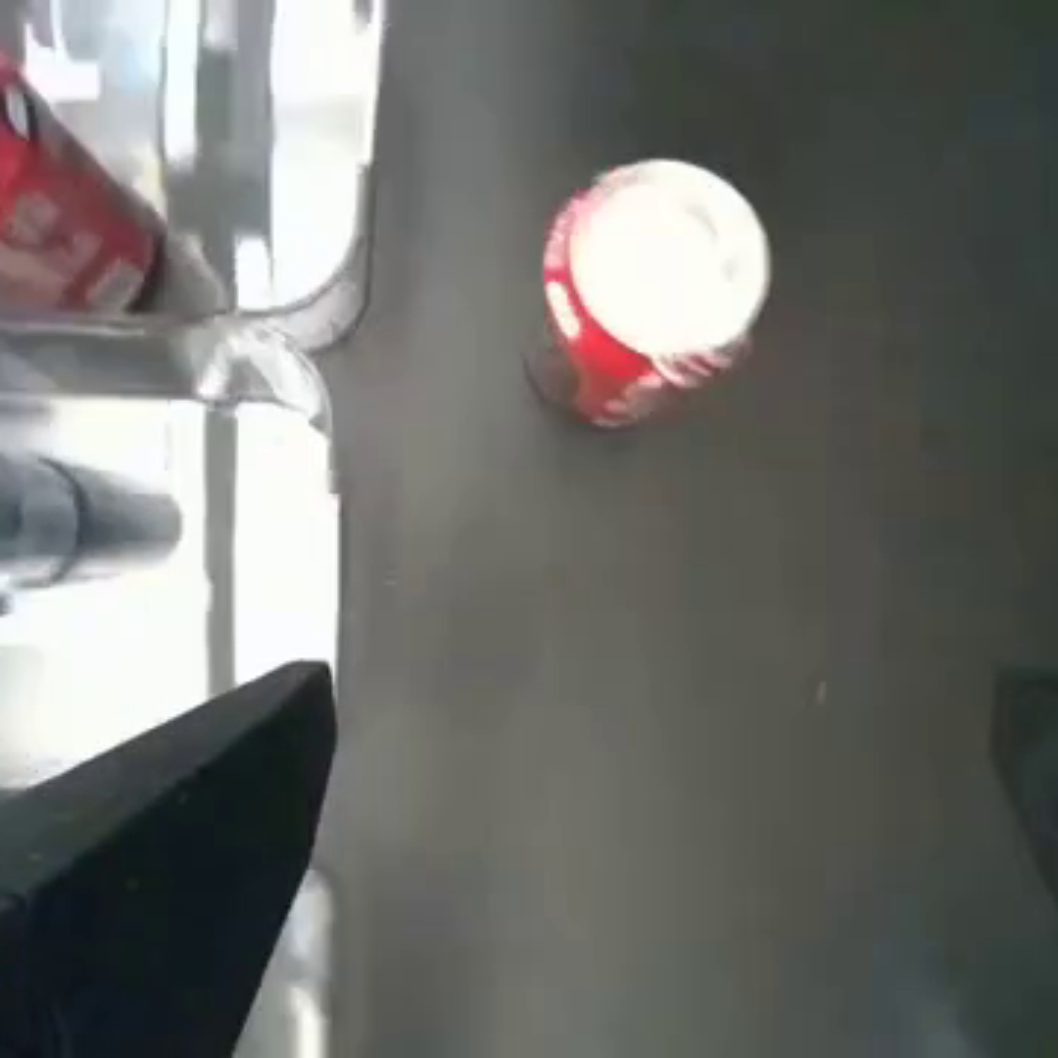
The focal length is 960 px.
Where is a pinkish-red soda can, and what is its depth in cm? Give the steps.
Pixel: (659, 236)
Edges: (543, 280), (759, 310)
Span in the image = √((759 − 543)² + (310 − 280)²) = 218 px
True span ≈ 6.1 cm
Depth = focal length × true span / span in the image = 960 × 6.1 / 218 = 26.9 cm
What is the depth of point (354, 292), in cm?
36.5
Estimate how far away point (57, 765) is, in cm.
35.0
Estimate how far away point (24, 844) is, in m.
0.07
